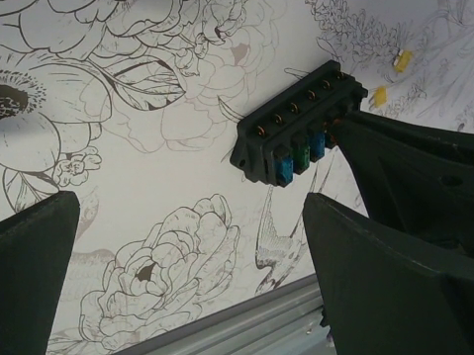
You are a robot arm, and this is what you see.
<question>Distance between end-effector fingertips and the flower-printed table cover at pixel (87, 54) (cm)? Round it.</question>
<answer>About 7 cm</answer>
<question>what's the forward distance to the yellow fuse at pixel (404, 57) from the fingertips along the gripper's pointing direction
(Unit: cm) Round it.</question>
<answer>About 20 cm</answer>
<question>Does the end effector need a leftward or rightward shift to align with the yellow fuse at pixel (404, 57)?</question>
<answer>Right</answer>
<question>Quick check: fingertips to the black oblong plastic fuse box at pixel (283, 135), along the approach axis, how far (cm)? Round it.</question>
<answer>About 8 cm</answer>
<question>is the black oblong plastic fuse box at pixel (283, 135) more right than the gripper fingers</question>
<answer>Yep</answer>
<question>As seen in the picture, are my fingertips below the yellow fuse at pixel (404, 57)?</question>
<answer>Yep</answer>
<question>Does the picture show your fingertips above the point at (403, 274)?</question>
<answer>Yep</answer>
